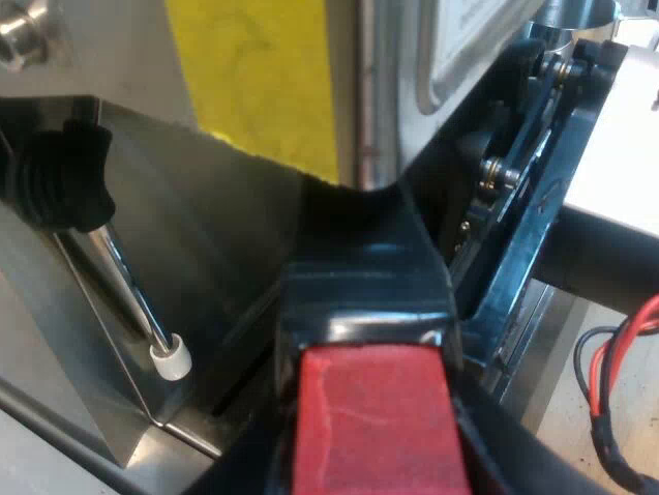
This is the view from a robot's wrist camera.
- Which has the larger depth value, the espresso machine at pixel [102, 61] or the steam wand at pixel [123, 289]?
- The steam wand.
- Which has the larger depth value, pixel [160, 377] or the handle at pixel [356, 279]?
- Pixel [160, 377].
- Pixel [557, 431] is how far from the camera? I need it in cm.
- 30.9 centimetres from the camera.
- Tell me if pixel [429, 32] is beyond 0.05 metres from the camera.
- Yes.
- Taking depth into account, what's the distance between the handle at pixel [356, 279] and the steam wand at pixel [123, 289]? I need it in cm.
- Approximately 14.2 centimetres.
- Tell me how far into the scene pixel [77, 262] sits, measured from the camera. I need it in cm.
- Roughly 19.6 centimetres from the viewpoint.
